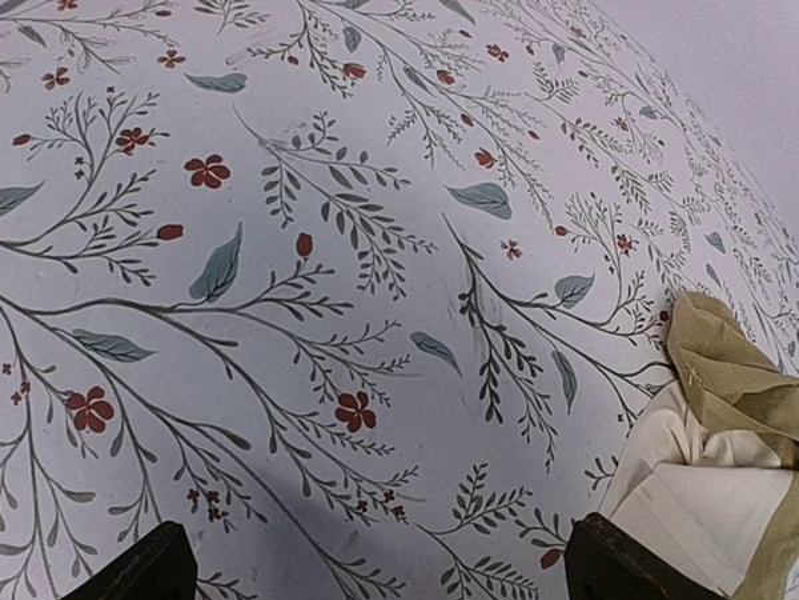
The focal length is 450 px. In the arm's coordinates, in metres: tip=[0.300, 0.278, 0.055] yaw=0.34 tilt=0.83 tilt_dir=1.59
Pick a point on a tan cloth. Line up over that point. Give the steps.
Tan cloth: pixel (702, 490)
Spot straight below the gripper: (333, 525)
Offset right in the picture ≈ 0.170 m
Offset up in the picture ≈ -0.007 m, ignoring height (the point only appears above the landing spot because of the viewpoint)
Picture right, in the arm's axes = (cos(yaw), sin(yaw)) = (cos(0.34), sin(0.34)) = (0.943, 0.333)
Picture up, in the arm's axes = (-sin(yaw), cos(yaw)) = (-0.333, 0.943)
Move = offset right * picture right + offset up * picture up = 0.170 * (0.943, 0.333) + (-0.007) * (-0.333, 0.943) = (0.163, 0.050) m
Goal = tip + move = (0.300, 0.278) + (0.163, 0.050) = (0.463, 0.328) m
Distance to move = sqrt(0.163^2 + 0.050^2) = 0.170 m
Lined up before the move (within 0.02 m)? 0.170 >= 0.02, so no
